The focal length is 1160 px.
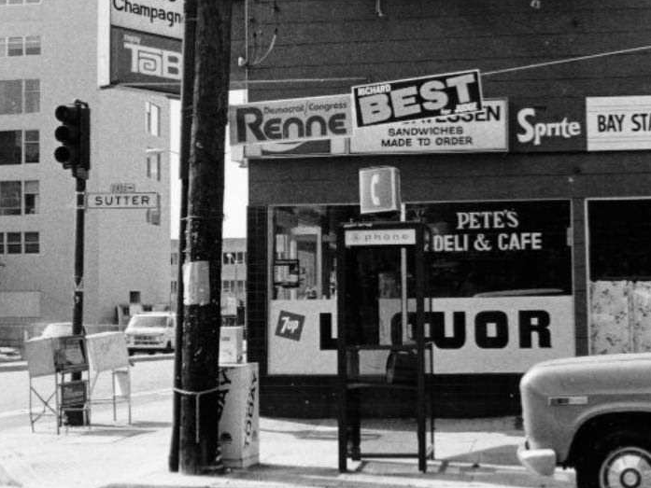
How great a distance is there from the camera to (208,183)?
10741 millimetres

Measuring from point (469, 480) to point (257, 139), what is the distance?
484 cm

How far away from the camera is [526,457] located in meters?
8.26

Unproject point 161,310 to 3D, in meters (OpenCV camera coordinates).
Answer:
(-9.19, 3.69, 65.74)

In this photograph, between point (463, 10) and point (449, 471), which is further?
point (463, 10)

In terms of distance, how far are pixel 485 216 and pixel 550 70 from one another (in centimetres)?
191

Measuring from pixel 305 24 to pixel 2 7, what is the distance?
52704mm

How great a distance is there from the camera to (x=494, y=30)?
543 inches

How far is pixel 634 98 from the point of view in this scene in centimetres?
1343

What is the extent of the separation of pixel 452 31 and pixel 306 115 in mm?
2263

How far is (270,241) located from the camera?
14147 mm

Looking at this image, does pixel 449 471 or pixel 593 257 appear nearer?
pixel 449 471

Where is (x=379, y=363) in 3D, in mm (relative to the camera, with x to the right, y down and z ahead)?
(509, 1117, 10929)

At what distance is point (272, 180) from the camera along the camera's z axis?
14.1 meters

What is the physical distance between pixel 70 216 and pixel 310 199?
49.7 meters

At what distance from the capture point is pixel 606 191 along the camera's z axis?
44.3 ft

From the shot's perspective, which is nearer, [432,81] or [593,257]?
[432,81]

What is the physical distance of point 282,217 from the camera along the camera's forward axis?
46.5ft

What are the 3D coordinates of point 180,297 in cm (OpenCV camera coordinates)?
(-136, 50, 1105)

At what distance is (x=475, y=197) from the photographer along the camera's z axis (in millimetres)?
13686

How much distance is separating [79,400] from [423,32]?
6.22 meters
